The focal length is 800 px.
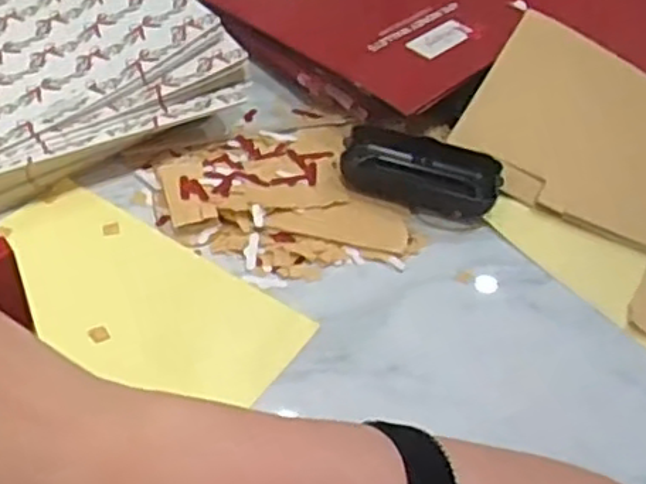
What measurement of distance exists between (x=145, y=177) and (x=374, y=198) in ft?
0.53

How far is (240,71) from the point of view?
579 millimetres

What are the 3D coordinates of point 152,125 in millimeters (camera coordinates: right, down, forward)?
(-117, -80, 544)

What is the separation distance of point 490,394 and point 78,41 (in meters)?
0.37

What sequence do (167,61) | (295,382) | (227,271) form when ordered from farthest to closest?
(167,61) > (227,271) > (295,382)

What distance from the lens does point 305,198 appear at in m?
0.55

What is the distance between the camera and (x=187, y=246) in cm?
51.8

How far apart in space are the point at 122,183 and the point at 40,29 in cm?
13.4

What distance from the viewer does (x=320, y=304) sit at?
1.616 ft

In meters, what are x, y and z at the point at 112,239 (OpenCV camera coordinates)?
(-0.138, -0.001, 0.522)

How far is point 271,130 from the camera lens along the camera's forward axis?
61.2 centimetres

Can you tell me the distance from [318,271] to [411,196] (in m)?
0.10

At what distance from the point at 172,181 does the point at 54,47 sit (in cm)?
13.5

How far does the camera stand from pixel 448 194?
565 millimetres

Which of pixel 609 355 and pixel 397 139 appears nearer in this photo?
pixel 609 355

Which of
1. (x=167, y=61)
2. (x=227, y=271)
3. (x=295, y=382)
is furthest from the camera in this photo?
(x=167, y=61)

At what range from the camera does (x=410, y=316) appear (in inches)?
19.60

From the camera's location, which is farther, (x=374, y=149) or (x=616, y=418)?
(x=374, y=149)

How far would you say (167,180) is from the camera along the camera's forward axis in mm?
548

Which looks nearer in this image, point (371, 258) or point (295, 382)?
point (295, 382)

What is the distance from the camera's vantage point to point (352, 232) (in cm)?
53.1

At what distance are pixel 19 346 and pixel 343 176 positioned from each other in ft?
1.17

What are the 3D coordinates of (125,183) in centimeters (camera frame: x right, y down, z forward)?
(-13.9, -4.2, 56.0)
